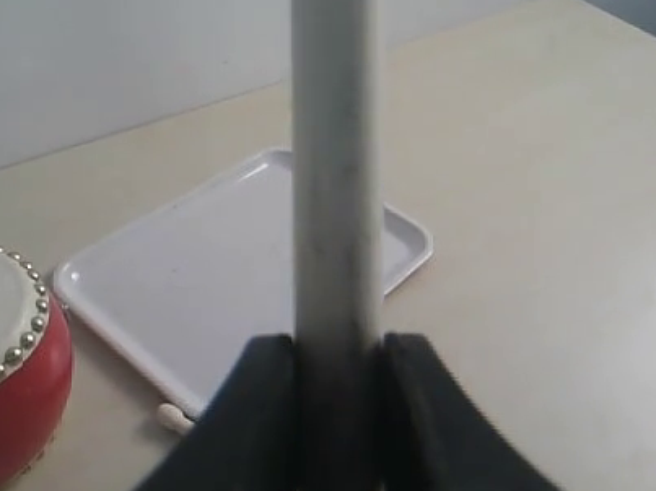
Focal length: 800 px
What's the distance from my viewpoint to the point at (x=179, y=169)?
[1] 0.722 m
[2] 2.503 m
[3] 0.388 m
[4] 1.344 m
1
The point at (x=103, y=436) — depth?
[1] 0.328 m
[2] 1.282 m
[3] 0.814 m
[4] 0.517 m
4
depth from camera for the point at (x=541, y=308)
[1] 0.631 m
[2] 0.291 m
1
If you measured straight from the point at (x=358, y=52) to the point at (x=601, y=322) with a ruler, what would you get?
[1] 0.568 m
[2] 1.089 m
1
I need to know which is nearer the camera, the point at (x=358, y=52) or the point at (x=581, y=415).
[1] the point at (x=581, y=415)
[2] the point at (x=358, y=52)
2
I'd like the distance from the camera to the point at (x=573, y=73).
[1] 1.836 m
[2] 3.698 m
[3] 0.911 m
3
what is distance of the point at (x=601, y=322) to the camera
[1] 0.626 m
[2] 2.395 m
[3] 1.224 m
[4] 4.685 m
1
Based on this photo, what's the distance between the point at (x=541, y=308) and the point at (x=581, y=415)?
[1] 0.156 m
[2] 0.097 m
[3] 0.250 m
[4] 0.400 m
2
